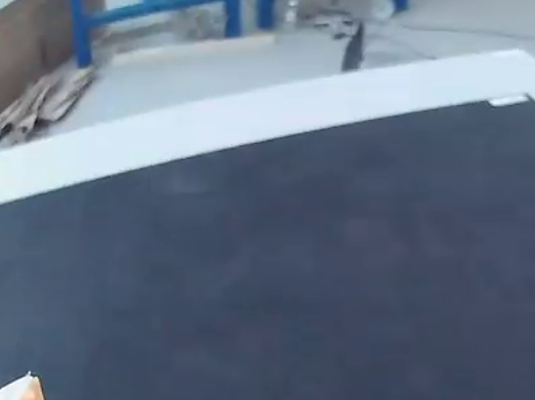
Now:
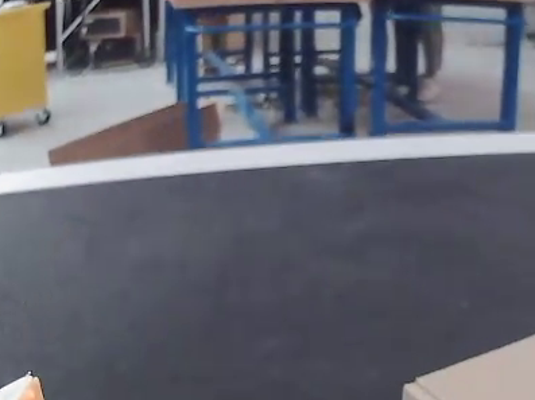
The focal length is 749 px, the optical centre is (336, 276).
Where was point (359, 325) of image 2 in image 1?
out of view
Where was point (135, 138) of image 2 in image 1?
[21, 21]
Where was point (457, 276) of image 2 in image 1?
[325, 359]
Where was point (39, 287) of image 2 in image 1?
out of view
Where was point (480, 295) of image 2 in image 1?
[348, 390]
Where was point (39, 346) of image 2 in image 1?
out of view
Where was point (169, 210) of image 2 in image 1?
[30, 260]
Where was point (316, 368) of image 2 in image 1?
out of view
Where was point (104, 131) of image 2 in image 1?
out of view
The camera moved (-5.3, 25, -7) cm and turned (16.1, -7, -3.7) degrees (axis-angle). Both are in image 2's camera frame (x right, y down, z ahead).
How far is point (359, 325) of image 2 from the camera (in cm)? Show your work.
Match in image 1: out of view, so can't triangulate
Depth by eye ≈ 58.7 cm
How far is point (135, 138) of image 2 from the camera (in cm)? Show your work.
Match in image 1: (21, 21)
Lens distortion: too large to triangulate
Depth by eye ≈ 294.6 cm
